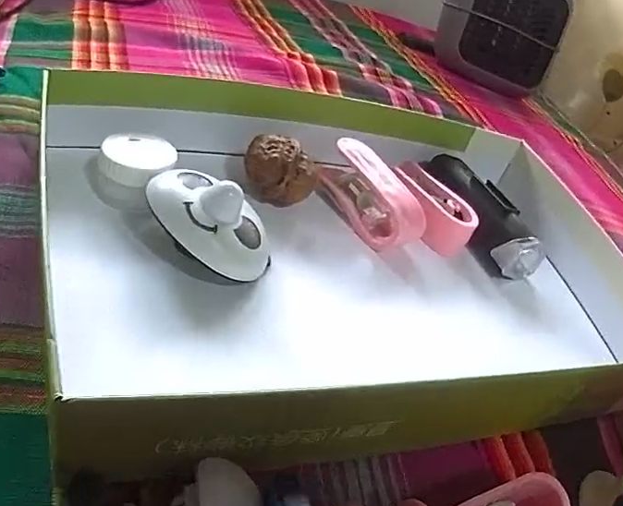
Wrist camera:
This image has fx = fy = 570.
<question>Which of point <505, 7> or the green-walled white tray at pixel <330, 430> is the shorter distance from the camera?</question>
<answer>the green-walled white tray at pixel <330, 430></answer>
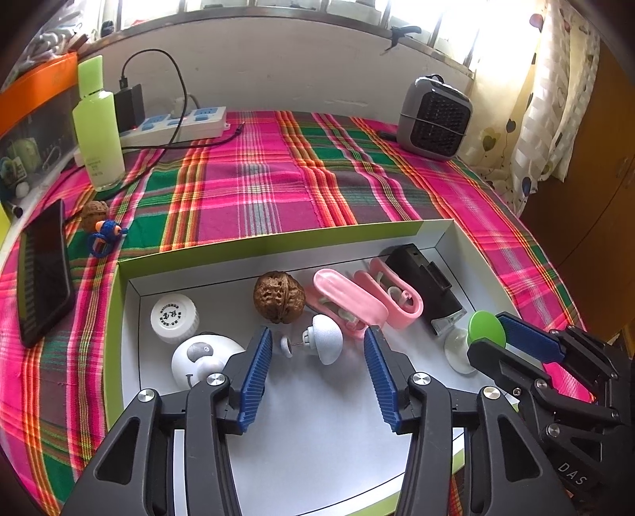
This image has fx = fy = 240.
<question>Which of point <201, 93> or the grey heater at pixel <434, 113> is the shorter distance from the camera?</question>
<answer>the grey heater at pixel <434, 113></answer>
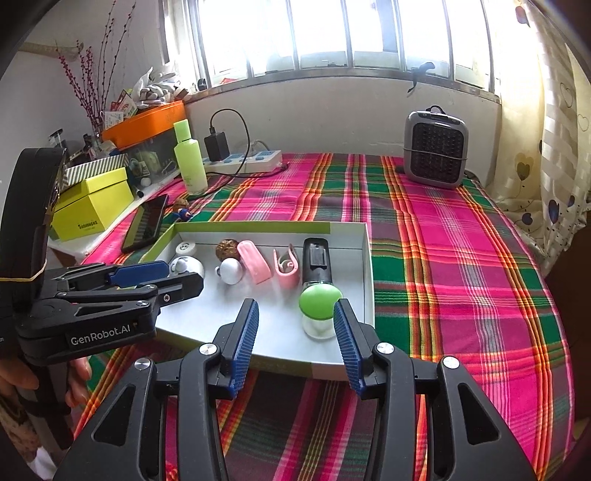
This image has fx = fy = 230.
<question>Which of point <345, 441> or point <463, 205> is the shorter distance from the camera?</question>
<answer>point <345, 441></answer>
